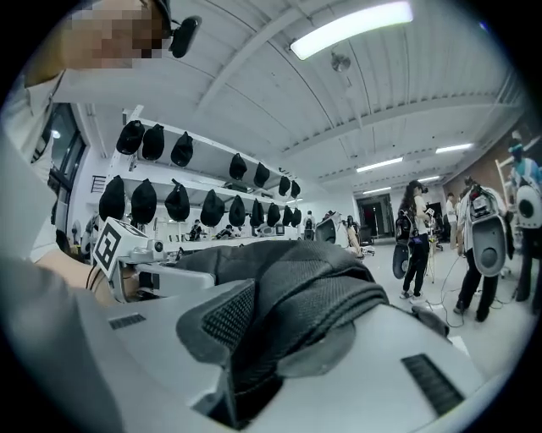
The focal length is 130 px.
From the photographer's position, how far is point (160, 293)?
103mm

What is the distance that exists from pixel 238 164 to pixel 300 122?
5.522 feet

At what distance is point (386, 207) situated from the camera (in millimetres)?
4345

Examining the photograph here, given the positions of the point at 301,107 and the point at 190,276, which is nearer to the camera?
the point at 190,276

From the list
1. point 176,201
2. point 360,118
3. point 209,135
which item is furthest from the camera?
point 209,135

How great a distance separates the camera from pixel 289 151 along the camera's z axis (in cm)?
266.8

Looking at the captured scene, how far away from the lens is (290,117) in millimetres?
1813

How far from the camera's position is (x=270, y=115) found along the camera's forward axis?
1.758m

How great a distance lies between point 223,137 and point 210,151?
4.822 feet

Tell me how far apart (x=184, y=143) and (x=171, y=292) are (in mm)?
978

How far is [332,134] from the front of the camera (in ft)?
6.578

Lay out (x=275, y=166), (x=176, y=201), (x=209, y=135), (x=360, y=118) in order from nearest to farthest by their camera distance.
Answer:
(x=176, y=201) < (x=360, y=118) < (x=209, y=135) < (x=275, y=166)

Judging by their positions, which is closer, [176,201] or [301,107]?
[176,201]

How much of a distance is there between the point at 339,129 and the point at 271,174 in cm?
168.7

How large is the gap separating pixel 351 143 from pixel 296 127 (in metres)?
1.403

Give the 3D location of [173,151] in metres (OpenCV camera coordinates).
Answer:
(-0.653, -0.451, 0.691)

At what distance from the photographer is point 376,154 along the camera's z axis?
264.1 cm

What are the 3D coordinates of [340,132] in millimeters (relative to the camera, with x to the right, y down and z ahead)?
(1301, -1564, 1897)

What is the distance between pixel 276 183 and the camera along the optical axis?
1.917m

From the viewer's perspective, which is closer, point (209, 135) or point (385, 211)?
point (209, 135)

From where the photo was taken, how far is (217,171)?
1442mm

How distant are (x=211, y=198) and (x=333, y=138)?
2.404 meters

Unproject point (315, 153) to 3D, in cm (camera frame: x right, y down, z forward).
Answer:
(113.2, -158.9, 285.0)
